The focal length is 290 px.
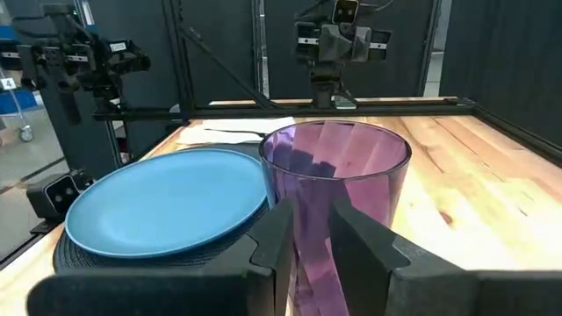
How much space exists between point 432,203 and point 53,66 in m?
0.778

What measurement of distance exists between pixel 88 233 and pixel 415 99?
0.812 metres

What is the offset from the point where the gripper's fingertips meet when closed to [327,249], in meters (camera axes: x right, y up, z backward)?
(0.012, -0.027, -0.035)

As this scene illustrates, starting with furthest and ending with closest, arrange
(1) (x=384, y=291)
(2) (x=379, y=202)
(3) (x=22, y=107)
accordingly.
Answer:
(3) (x=22, y=107), (2) (x=379, y=202), (1) (x=384, y=291)

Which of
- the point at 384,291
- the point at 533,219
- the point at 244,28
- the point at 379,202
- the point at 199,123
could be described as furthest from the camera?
the point at 244,28

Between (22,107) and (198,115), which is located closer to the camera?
(198,115)

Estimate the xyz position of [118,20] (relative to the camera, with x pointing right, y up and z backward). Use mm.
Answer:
(-838, 707, -1433)

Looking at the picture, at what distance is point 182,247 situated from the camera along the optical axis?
0.968 feet

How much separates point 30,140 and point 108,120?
3.097 m

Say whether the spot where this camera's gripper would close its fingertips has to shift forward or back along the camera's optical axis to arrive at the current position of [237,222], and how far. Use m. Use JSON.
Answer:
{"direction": "forward", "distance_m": 0.220}

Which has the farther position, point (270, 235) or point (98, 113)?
point (98, 113)

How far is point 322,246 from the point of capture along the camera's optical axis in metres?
0.144

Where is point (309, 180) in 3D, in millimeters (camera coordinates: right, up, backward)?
(13, -10, -138)

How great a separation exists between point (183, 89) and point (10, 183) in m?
2.354

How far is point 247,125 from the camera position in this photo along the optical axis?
2.243 ft

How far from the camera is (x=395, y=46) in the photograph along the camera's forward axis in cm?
131.8

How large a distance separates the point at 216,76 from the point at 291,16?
17.42 inches

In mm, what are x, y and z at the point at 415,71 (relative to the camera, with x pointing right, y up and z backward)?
(639, 423, -1359)

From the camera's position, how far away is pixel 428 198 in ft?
1.275

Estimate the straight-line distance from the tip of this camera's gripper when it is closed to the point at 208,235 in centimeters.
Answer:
25.3

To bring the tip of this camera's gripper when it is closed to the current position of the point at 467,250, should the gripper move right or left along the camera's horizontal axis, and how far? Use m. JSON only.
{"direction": "right", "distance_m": 0.187}

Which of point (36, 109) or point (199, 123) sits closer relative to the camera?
point (199, 123)

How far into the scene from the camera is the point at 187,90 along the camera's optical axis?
2.393 ft

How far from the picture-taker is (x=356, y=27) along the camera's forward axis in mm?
524

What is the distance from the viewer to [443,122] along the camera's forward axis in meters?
0.654

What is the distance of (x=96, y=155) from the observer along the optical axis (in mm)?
2003

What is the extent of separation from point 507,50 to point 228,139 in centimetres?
62.2
